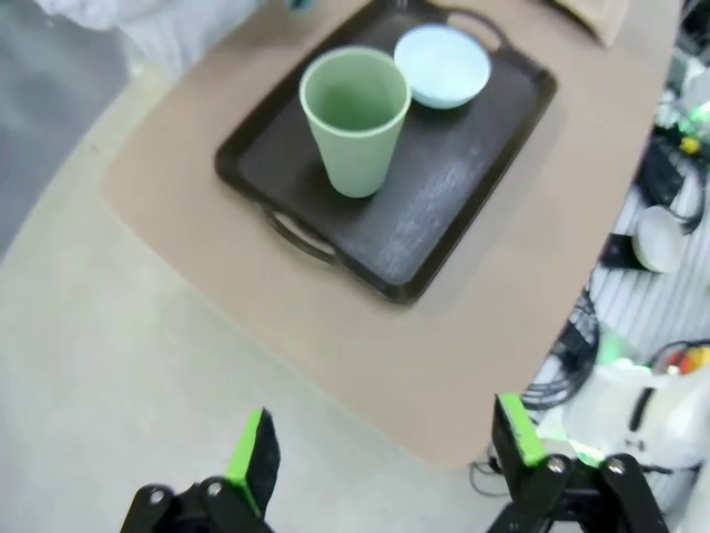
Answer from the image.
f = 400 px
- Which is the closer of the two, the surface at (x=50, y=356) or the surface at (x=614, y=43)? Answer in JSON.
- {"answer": "surface at (x=614, y=43)"}
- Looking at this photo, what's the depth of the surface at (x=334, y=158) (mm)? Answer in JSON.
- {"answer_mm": 348}
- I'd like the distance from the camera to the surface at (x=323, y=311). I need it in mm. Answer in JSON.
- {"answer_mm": 433}
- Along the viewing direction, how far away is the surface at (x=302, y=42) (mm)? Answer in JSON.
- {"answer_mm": 501}
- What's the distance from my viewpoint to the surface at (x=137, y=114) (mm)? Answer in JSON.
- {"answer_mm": 1484}
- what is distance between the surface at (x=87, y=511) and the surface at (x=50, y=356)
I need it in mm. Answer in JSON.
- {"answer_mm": 659}
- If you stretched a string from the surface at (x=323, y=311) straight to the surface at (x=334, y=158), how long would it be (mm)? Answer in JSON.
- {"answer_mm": 167}
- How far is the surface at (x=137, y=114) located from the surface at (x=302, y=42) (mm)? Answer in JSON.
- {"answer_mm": 1363}
